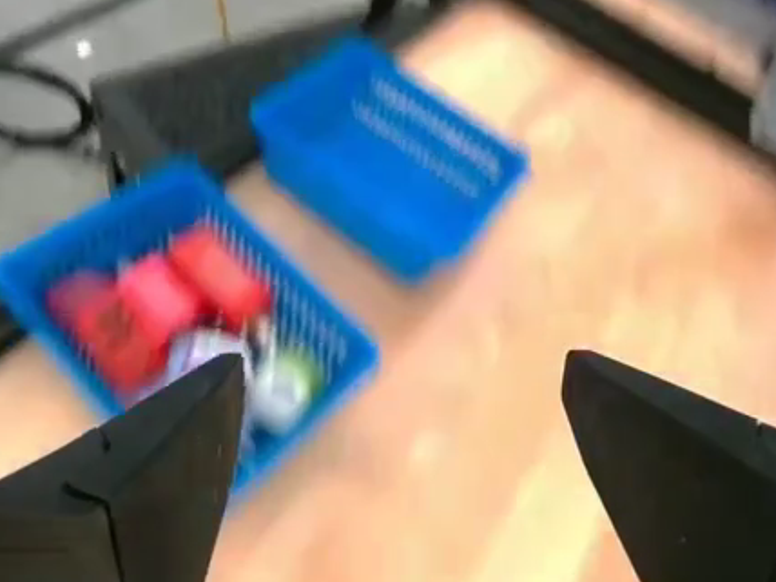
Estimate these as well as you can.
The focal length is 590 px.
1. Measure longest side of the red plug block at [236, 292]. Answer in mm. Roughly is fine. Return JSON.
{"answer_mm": 57}
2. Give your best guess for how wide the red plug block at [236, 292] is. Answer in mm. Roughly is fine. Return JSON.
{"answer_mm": 24}
